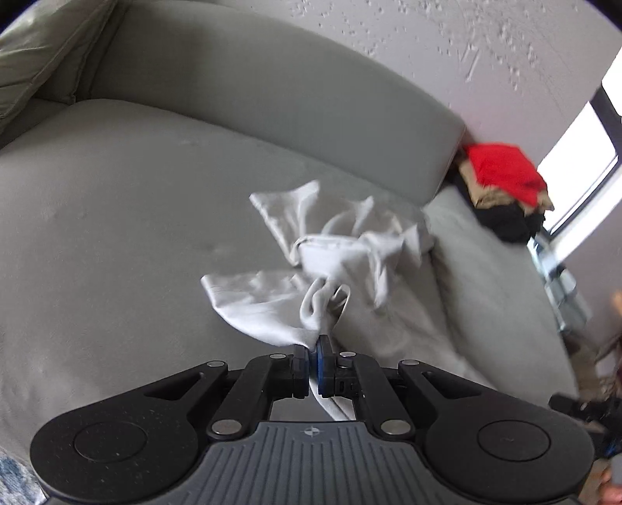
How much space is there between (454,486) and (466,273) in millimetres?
495

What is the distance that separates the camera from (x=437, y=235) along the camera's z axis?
54.9 cm

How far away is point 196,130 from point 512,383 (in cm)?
65.1

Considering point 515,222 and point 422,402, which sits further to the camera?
point 515,222

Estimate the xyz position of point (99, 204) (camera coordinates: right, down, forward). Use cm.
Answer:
(-24.1, -8.0, 25.1)

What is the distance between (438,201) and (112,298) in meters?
0.65

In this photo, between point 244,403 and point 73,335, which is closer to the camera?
point 244,403

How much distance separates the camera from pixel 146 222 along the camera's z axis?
26.9 cm

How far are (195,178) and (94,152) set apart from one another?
17.1cm

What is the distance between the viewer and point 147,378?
0.558ft

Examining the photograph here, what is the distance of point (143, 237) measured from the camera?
0.836ft

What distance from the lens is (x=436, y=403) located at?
0.226 feet

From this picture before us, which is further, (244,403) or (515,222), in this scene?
(515,222)

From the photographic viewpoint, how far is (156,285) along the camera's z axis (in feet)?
0.75

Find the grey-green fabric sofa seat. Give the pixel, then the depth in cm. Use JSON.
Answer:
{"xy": [117, 218], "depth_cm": 25.3}

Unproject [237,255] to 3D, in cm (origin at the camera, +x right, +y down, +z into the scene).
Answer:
(-8.2, -2.3, 30.0)

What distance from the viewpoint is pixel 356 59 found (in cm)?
47.1

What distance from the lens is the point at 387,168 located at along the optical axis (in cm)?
58.5

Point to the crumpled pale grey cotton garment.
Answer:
(311, 268)
